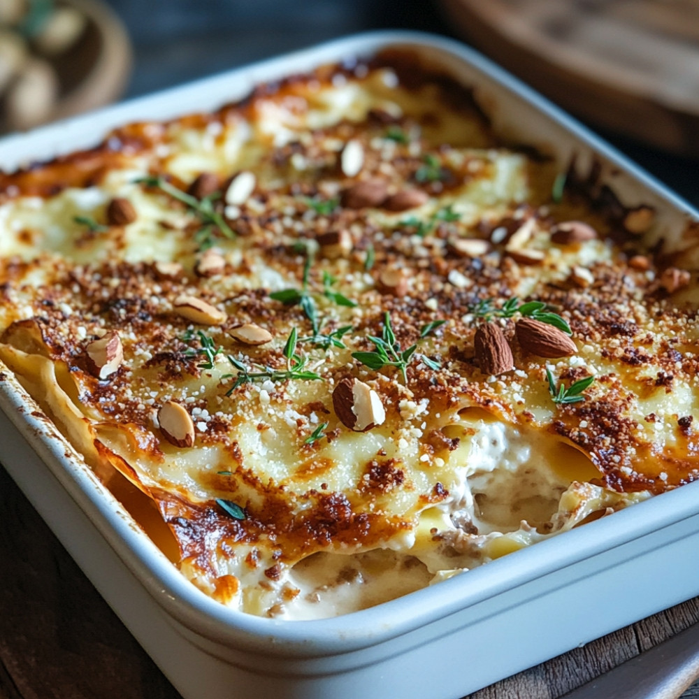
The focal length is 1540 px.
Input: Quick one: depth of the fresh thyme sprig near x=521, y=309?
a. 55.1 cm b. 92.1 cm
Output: a
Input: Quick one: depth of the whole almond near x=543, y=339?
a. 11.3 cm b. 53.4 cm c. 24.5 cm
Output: b
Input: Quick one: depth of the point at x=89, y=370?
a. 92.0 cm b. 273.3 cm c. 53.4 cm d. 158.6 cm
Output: c
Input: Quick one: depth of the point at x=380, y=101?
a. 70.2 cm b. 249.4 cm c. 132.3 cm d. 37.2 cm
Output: a
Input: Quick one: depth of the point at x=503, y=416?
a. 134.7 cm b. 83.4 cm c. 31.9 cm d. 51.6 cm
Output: d
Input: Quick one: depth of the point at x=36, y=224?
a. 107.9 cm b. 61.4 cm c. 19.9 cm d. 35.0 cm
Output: b
